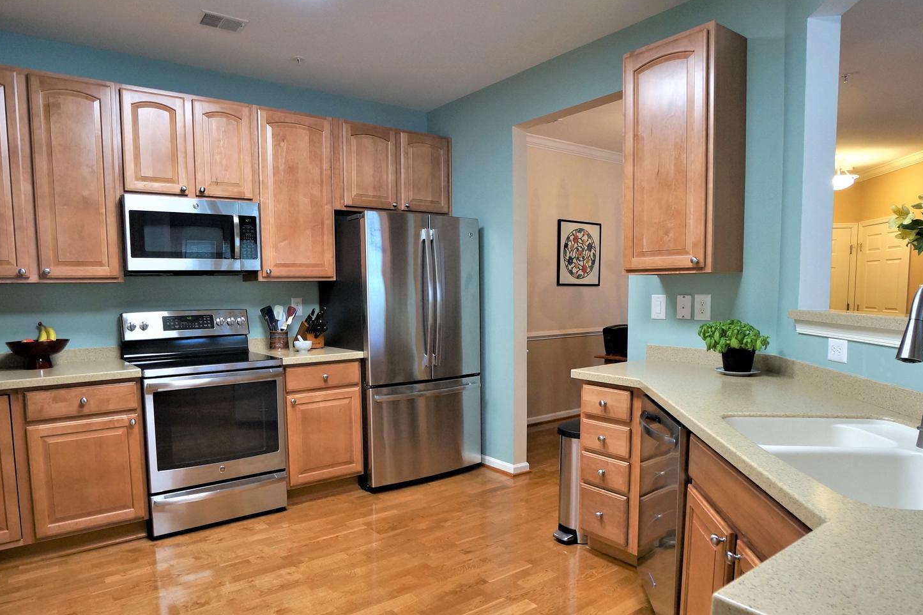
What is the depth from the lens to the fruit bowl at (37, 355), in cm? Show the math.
Edge pixels: (6, 344), (68, 342)
Real span across the view ≈ 34.9 cm
Span in the image = √((68 - 6)² + (344 - 342)²) = 62 px
Focal length ≈ 540 px
Distance from the camera = focal length · real span / span in the image = 540 · 34.9 / 62 = 304.0 cm
